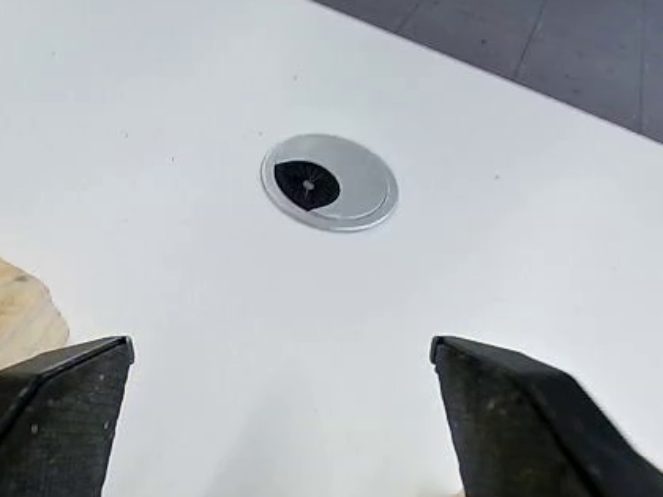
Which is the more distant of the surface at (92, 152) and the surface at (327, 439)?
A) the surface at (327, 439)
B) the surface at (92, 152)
B
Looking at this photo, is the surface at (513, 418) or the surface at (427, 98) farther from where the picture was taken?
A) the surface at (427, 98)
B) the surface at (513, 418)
A
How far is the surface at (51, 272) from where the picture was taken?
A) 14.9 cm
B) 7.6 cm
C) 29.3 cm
A
